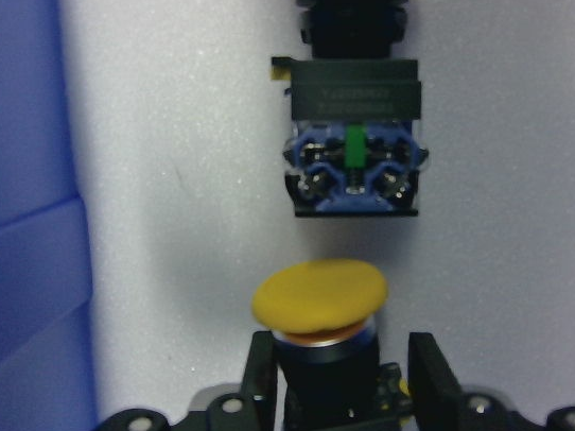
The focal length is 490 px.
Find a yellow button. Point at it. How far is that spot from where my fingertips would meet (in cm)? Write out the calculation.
Where the fingertips would meet: at (348, 360), depth ~ 16.0 cm
Yellow button: at (320, 296), depth ~ 13.4 cm
Ahead = object depth - fingertip depth = 13.4 - 16.0 = -2.6 cm
Right of the fingertips ~ -1.0 cm
Down from the fingertips ~ -2.7 cm
Total distance = sqrt(ahead**2 + right**2 + down**2) = sqrt((-2.6)**2 + (-1.0)**2 + (-2.7)**2) = 3.9 cm
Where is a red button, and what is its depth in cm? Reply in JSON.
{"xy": [350, 154], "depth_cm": 12.4}
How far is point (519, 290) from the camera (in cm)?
16.1
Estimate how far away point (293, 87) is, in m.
0.121
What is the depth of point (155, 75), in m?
0.151
